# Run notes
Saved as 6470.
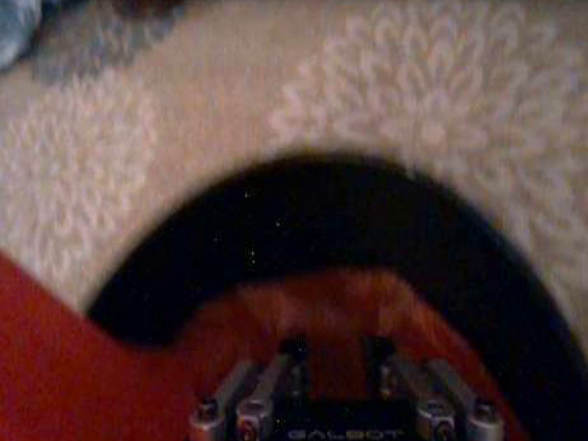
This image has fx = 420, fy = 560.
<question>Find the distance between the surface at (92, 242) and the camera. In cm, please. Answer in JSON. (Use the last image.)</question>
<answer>{"estimate_cm": 56.4}</answer>
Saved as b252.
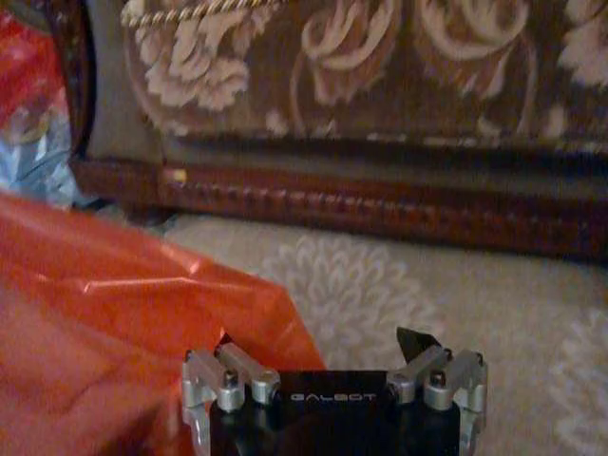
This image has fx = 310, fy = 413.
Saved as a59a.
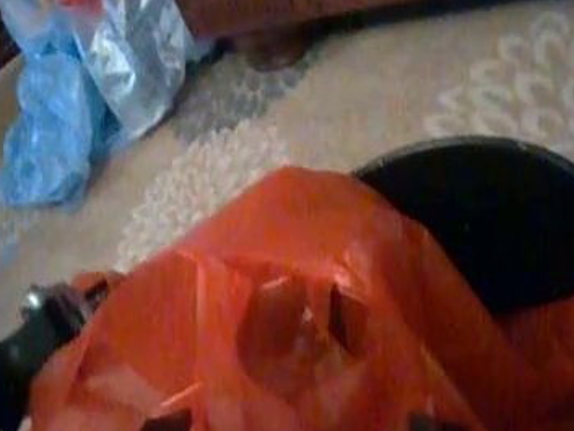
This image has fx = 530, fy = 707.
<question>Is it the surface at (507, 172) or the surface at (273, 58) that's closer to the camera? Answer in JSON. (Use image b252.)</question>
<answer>{"estimate": "surface at (273, 58)"}</answer>
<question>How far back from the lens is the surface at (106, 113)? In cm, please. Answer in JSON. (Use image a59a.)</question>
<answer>{"estimate_cm": 110.1}</answer>
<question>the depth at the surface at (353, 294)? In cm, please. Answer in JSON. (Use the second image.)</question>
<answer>{"estimate_cm": 66.4}</answer>
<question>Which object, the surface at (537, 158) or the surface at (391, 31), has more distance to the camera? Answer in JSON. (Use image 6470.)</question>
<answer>{"estimate": "surface at (391, 31)"}</answer>
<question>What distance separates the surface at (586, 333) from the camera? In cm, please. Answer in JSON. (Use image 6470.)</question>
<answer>{"estimate_cm": 38.1}</answer>
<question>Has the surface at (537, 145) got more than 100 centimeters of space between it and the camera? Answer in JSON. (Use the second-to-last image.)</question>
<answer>{"estimate": false}</answer>
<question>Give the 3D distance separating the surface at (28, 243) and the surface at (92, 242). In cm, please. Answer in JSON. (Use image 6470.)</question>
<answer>{"estimate_cm": 10.3}</answer>
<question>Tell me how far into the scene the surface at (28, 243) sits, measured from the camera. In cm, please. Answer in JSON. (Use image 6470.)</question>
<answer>{"estimate_cm": 58.9}</answer>
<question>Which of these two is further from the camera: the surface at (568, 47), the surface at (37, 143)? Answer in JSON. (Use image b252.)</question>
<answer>{"estimate": "surface at (37, 143)"}</answer>
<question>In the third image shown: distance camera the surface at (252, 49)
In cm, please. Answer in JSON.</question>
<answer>{"estimate_cm": 98.3}</answer>
